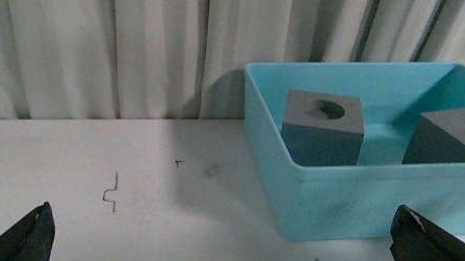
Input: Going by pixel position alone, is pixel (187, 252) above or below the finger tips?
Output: below
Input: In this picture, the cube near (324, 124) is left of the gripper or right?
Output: right
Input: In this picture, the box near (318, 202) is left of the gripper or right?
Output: right
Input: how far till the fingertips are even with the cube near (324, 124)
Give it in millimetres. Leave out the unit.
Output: 327
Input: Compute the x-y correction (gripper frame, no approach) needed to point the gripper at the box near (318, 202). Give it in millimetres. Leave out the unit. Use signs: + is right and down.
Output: [127, 194]
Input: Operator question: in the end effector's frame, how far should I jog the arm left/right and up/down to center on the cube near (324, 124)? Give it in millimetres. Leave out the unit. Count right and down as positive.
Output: [158, 166]
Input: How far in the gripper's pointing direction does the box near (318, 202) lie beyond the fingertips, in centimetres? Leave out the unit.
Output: 22.6
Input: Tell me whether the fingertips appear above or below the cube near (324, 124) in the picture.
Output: below
